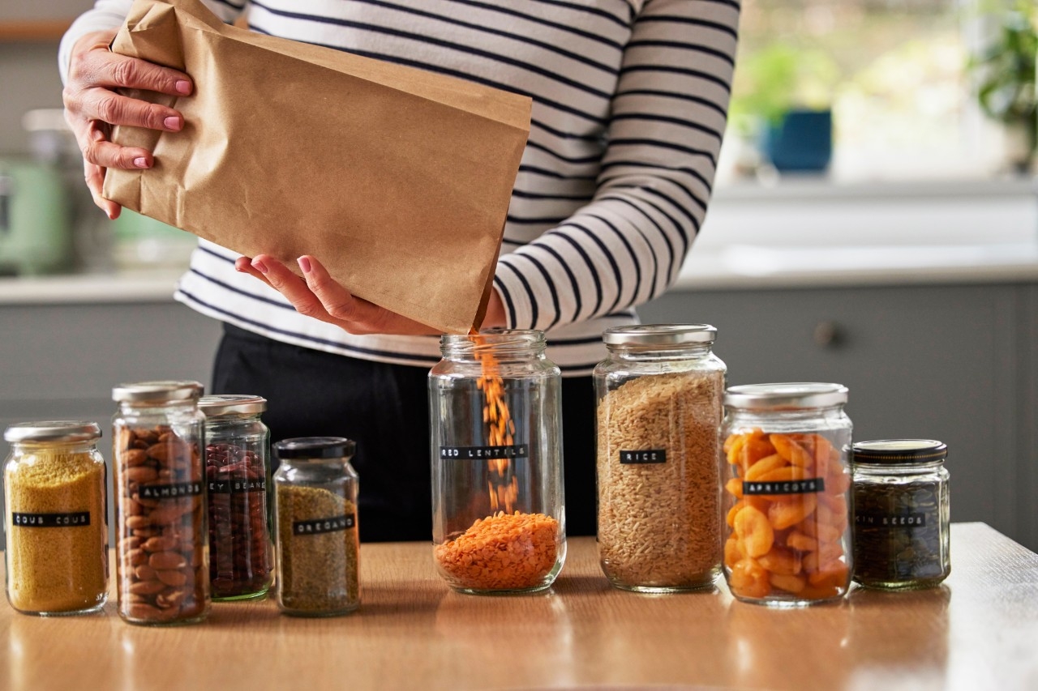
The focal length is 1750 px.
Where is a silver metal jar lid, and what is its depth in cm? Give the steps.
Position in the image: (785, 395)
Opposite edges: (725, 398), (846, 394)
Span in pixels = sqrt((846 - 725)**2 + (398 - 394)**2) = 121 px
Actual span ~ 8.0 cm
Depth = focal length * actual span / span in pixels = 1750 * 8.0 / 121 = 115.7 cm
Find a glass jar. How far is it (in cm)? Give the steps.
Position in the image: (497, 462)
Opposite edges: (493, 329), (499, 590)
Span in pixels = sqrt((499 - 493)**2 + (590 - 329)**2) = 261 px
Actual span ~ 18.7 cm
Depth = focal length * actual span / span in pixels = 1750 * 18.7 / 261 = 125.4 cm
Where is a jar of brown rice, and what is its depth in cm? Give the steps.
Position in the image: (658, 457)
Opposite edges: (658, 591), (660, 326)
Span in pixels = sqrt((660 - 658)**2 + (591 - 326)**2) = 265 px
Actual span ~ 18.4 cm
Depth = focal length * actual span / span in pixels = 1750 * 18.4 / 265 = 121.5 cm
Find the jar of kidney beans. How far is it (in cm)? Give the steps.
Position in the image: (238, 497)
Opposite edges: (233, 395), (242, 599)
Span in pixels = sqrt((242 - 233)**2 + (599 - 395)**2) = 204 px
Actual span ~ 14.3 cm
Depth = focal length * actual span / span in pixels = 1750 * 14.3 / 204 = 122.7 cm
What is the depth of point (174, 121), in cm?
120.8
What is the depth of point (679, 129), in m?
1.484
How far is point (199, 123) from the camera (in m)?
1.209
